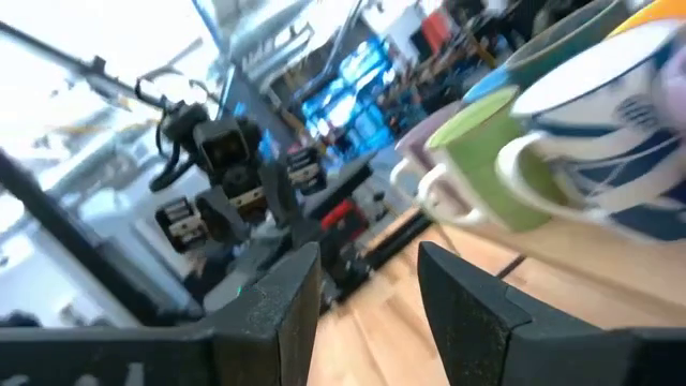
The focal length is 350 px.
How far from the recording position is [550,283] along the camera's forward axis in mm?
424

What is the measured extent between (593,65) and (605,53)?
0.043 feet

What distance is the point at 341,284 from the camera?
78.1cm

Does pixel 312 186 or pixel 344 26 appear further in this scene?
pixel 344 26

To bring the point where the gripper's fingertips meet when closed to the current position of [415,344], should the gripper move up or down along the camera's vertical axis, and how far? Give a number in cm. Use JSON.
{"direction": "down", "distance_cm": 19.5}

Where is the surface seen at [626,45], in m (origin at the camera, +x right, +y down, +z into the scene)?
(0.151, -0.079, 0.180)

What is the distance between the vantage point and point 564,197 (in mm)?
227

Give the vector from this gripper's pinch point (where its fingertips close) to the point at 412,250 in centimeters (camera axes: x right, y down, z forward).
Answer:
(14.4, 10.0, 63.7)

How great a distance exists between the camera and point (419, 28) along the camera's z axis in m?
5.200

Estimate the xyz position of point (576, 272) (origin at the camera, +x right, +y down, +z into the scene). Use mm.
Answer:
(158, 52, 231)

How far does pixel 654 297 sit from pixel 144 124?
579.8 cm

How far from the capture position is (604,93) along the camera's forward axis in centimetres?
16.6

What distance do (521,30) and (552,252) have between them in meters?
5.715

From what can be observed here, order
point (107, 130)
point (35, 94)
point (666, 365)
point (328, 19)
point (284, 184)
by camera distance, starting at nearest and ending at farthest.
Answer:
point (666, 365)
point (284, 184)
point (35, 94)
point (107, 130)
point (328, 19)

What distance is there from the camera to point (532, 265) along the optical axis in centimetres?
47.1

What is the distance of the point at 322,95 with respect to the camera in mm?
5701

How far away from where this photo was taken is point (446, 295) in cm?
8.5

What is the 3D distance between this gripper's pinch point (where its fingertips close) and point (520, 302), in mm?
49

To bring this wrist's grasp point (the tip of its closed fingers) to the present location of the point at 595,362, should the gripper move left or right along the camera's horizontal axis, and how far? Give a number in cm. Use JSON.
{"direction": "right", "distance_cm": 2.1}

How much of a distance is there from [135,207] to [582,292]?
18.789 ft

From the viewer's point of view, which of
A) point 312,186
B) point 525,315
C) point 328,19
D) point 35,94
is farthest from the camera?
point 328,19

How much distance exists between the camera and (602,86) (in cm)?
16.5

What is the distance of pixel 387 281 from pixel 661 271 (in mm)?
543

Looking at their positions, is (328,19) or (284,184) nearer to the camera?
(284,184)

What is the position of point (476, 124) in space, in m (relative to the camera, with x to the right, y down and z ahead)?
(0.106, -0.055, 0.269)

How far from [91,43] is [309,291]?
4.051m

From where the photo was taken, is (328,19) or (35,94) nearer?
(35,94)
